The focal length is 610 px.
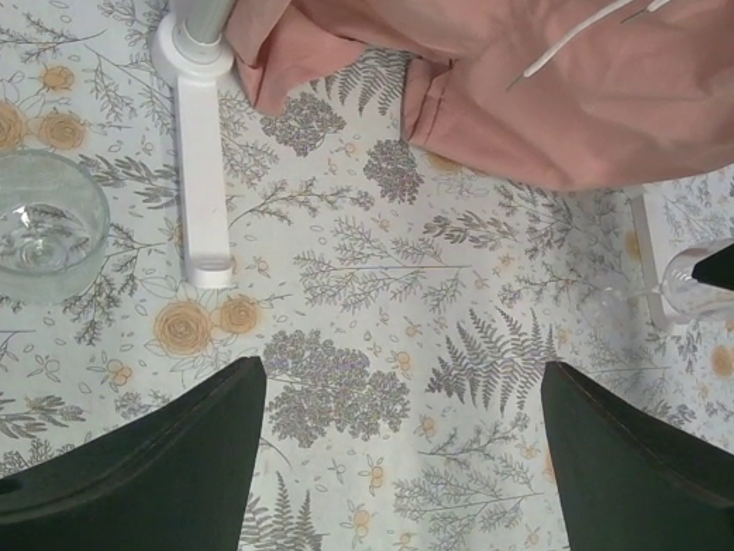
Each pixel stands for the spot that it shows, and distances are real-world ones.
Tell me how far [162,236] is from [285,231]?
9.3cm

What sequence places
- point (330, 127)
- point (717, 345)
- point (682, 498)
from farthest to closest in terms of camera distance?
point (717, 345)
point (330, 127)
point (682, 498)

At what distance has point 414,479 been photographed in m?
0.49

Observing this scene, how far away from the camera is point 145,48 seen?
47.9cm

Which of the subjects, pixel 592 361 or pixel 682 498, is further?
pixel 592 361

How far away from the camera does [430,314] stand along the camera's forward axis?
1.753 feet

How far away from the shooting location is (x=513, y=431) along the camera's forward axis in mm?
544

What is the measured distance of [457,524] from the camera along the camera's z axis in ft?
1.64

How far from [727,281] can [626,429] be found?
1.378 ft

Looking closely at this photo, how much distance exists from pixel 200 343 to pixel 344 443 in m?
0.14

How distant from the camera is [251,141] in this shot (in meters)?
0.50

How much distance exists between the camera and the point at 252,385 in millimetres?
141

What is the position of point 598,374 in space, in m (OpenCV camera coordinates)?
(0.238, 0.101, 0.602)

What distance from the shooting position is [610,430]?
0.10 metres

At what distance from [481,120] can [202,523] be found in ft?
1.69

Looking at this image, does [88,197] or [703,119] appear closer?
[88,197]

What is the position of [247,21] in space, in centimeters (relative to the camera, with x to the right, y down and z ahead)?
(-8.2, -17.4, 42.9)

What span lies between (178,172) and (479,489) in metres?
0.36

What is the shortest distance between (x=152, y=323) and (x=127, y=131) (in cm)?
14.3

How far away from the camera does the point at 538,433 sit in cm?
55.4

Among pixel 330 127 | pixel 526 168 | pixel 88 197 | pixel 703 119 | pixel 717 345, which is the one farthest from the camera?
pixel 717 345

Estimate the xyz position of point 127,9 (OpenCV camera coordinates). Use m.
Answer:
(-0.182, -0.203, 0.481)

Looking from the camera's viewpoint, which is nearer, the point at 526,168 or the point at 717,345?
the point at 526,168
